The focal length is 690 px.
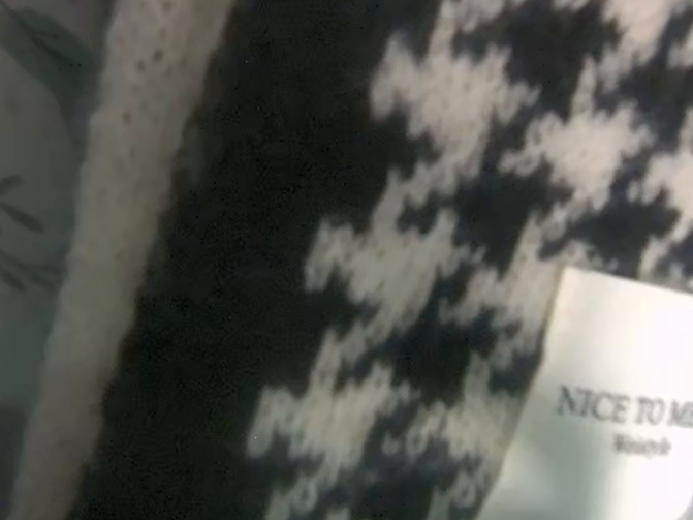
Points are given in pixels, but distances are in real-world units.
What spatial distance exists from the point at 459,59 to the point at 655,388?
0.067 m

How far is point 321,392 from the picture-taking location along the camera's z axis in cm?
8.9

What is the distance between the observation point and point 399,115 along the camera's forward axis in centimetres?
7.8

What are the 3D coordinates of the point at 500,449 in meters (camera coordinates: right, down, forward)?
(0.023, 0.026, 0.111)

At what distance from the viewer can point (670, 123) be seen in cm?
10.5

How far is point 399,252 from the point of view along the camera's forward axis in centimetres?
8.7

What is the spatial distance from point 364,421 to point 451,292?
20mm

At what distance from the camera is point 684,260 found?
4.65 inches

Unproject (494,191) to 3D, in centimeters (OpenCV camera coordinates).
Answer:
(1.9, -0.9, 9.0)

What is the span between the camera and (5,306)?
9.4 centimetres

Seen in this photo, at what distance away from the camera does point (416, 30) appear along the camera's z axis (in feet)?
0.245

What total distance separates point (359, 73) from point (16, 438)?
7.0 centimetres

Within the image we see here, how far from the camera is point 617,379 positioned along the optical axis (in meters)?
0.114

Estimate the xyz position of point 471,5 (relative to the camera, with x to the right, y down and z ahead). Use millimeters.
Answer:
(14, -27, 77)

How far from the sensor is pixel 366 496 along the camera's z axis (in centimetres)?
9.9

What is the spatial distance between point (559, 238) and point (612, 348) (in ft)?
0.071
